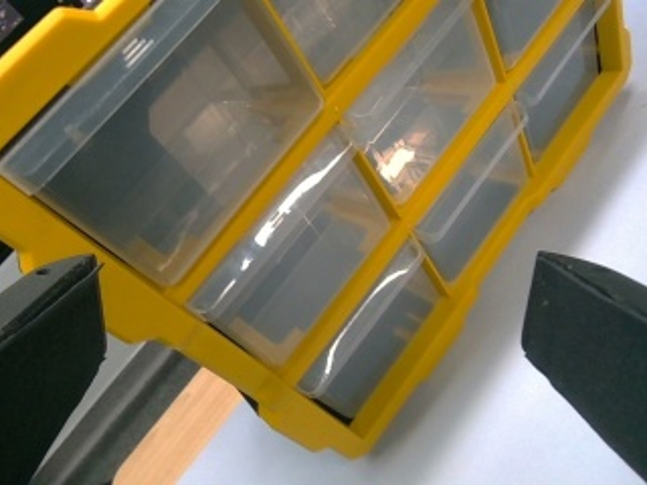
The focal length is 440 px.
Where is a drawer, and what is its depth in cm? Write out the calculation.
Position in the image: (146, 156)
Endpoints: (99, 63), (250, 188)
Size in the image = √((250 − 99)² + (188 − 63)²) = 196 px
Actual size ≈ 7.8 cm
Distance from the camera = focal length × actual size ÷ size in the image = 440 × 7.8 ÷ 196 = 17.5 cm
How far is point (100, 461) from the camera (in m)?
1.40
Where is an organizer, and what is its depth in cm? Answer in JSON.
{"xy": [294, 156], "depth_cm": 20.8}
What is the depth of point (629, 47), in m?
0.35
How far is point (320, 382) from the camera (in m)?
0.26
